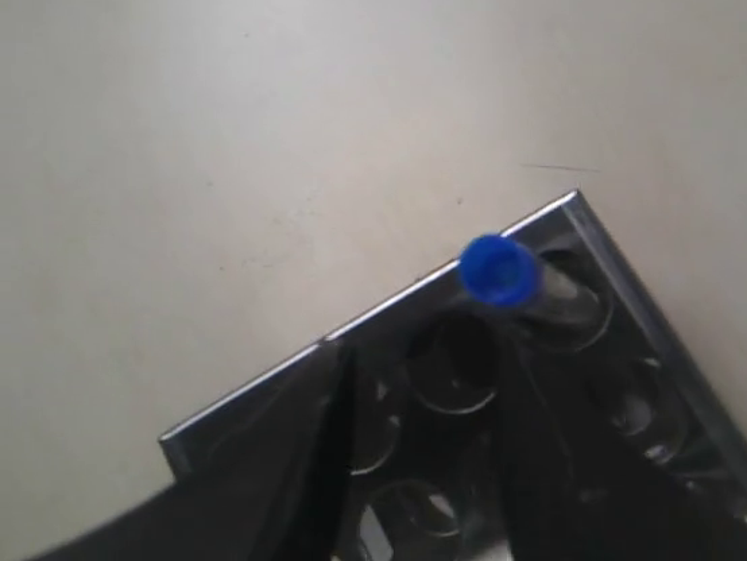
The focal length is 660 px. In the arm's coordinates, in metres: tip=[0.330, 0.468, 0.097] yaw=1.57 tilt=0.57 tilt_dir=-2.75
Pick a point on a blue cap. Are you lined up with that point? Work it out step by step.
Blue cap: pixel (499, 270)
Where the gripper would land: (449, 378)
Gap right in the image ≈ 0.015 m
Gap up in the image ≈ 0.020 m
Image right, in the arm's axes = (cos(yaw), sin(yaw)) = (cos(1.57), sin(1.57)) = (0.001, 1.000)
Image up, in the arm's axes = (-sin(yaw), cos(yaw)) = (-1.000, 0.001)
Move = gap right * image right + gap up * image up = 0.015 * (0.001, 1.000) + 0.020 * (-1.000, 0.001) = (-0.020, 0.015) m
New position = tip + move = (0.330, 0.468) + (-0.020, 0.015) = (0.310, 0.483) m
Length of the move = sqrt((-0.020)^2 + 0.015^2) = 0.025 m
Lined up (within 0.02 m)? 0.025 >= 0.02, so no
